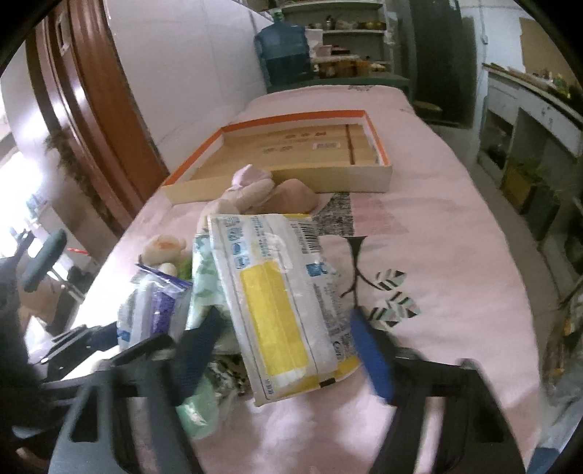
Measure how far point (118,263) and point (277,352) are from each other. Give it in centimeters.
roughly 26.6 centimeters

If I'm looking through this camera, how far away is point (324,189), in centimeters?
roughly 23.6 centimeters

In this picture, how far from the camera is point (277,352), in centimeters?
roughly 9.5 centimeters

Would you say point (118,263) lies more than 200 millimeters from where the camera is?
yes

